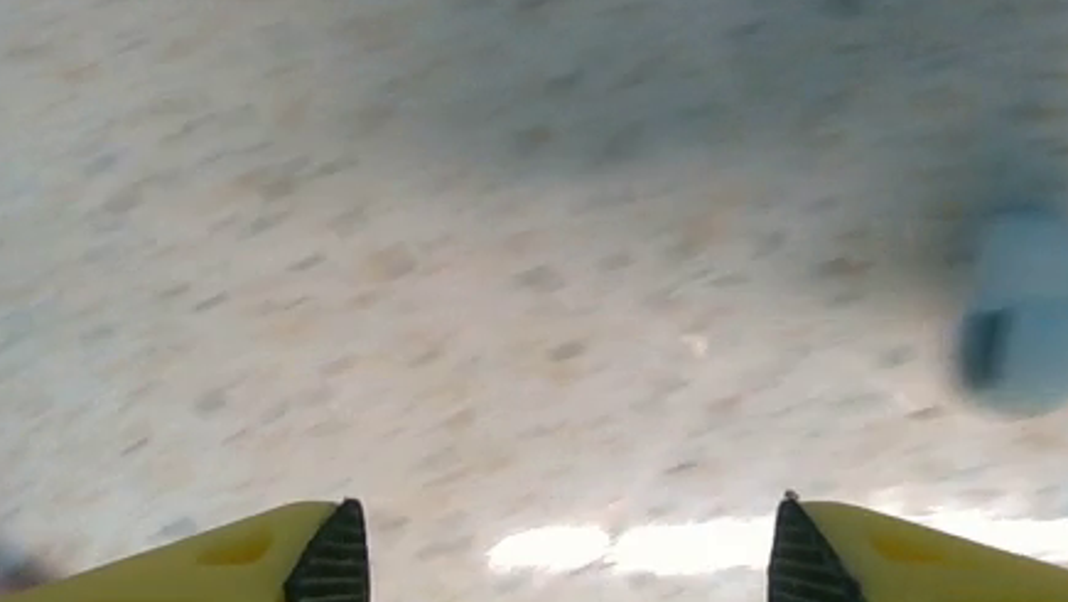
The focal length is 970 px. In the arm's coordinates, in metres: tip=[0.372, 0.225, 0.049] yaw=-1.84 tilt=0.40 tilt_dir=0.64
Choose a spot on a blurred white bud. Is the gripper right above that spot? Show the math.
Blurred white bud: at (1042, 330)
Going straight down, the gripper lands at: (659, 390)
Error right in the image ≈ 0.046 m
Error up in the image ≈ 0.014 m
Image right, in the arm's axes = (cos(yaw), sin(yaw)) = (cos(-1.84), sin(-1.84)) = (-0.266, -0.964)
Image up, in the arm's axes = (-sin(yaw), cos(yaw)) = (0.964, -0.266)
Move = error right × image right + error up × image up = 0.046 × (-0.266, -0.964) + 0.014 × (0.964, -0.266) = (0.001, -0.048) m
Target = tip + move = (0.372, 0.225) + (0.001, -0.048) = (0.373, 0.177) m
Distance to move = √(0.001² + (-0.048)²) = 0.048 m
Lined up (within 0.02 m)? 0.048 ≥ 0.02, so no
